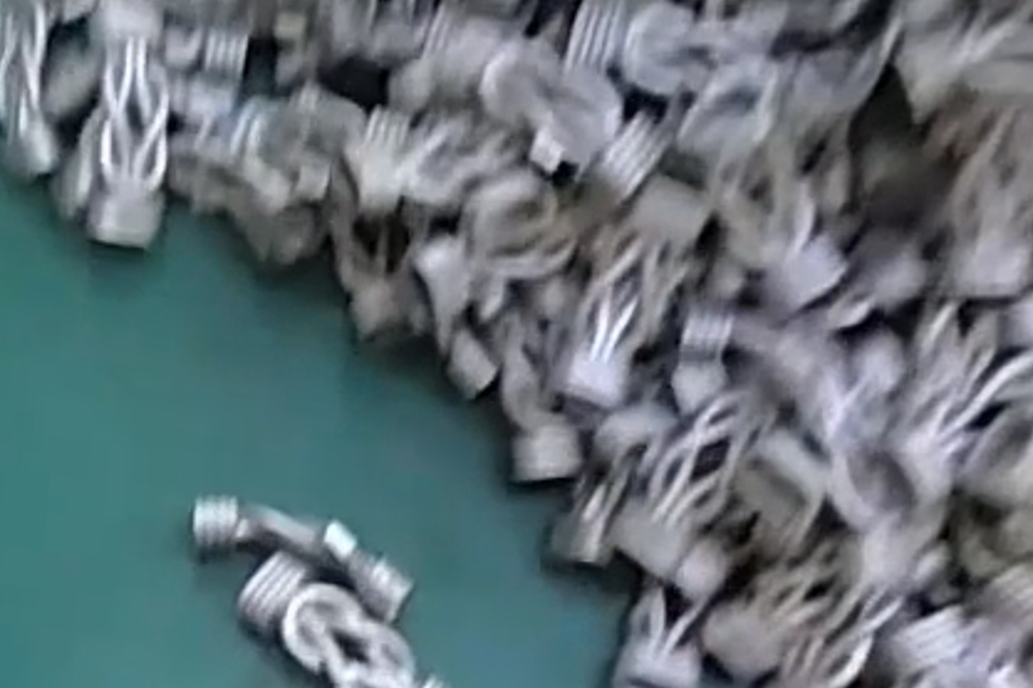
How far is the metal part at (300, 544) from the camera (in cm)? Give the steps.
Endpoints: (189, 511), (412, 589)
Real size ≈ 4.5 cm
Apparent size = √((412 − 189)² + (589 − 511)²) = 236 px
Focal length ≈ 1470 px
Depth = focal length × real size ÷ apparent size = 1470 × 4.5 ÷ 236 = 28.0 cm
